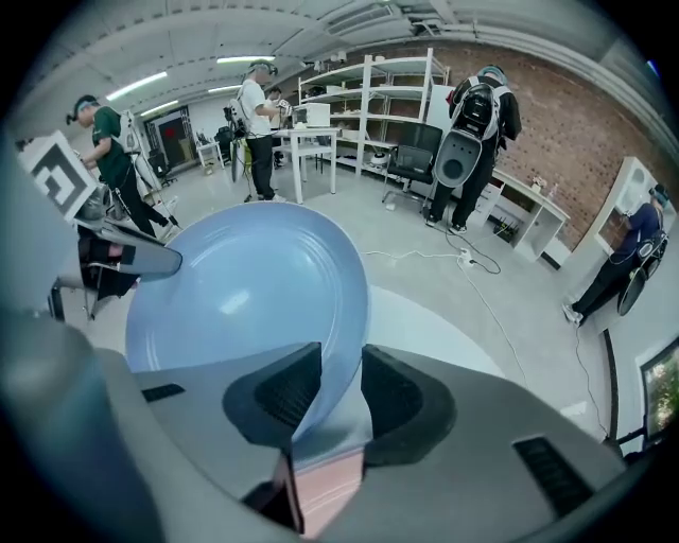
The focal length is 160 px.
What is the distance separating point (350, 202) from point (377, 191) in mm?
548

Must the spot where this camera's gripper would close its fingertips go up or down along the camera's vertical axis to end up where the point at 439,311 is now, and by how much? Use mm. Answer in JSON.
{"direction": "down", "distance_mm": 220}

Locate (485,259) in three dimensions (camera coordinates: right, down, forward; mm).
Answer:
(1349, -64, 1218)

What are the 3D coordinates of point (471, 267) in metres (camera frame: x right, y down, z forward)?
(1.085, 0.014, 1.134)

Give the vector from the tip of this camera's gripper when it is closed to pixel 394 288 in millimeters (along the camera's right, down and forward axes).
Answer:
(333, 90, 863)

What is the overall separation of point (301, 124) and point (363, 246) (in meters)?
1.353

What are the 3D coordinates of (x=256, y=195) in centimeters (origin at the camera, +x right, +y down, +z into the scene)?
(-113.0, -93.2, 188.4)

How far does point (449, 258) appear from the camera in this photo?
119.4 cm

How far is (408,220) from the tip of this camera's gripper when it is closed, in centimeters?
170.7

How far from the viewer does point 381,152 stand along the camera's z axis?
2342mm

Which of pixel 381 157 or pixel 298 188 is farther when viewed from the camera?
pixel 381 157

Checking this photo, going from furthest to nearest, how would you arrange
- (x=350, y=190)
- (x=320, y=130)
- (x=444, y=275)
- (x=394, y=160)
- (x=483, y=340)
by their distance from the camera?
(x=350, y=190) → (x=394, y=160) → (x=320, y=130) → (x=444, y=275) → (x=483, y=340)

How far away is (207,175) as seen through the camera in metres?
3.050

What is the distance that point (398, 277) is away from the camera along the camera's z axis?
1.039 metres

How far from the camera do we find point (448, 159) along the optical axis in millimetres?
1032

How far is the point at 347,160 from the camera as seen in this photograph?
8.829 ft

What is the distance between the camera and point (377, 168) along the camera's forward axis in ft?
7.639

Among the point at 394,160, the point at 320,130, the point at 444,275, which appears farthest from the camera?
the point at 394,160

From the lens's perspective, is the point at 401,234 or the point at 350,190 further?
the point at 350,190

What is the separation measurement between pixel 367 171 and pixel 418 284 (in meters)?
2.598

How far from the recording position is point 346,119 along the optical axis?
2.462 metres

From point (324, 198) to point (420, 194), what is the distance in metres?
1.421

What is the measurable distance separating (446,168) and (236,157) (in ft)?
6.274

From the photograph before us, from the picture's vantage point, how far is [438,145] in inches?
55.38

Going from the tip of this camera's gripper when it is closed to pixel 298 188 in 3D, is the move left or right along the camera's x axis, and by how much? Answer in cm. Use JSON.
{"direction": "left", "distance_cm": 44.6}

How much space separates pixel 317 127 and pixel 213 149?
5.048m

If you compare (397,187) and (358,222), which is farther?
(397,187)
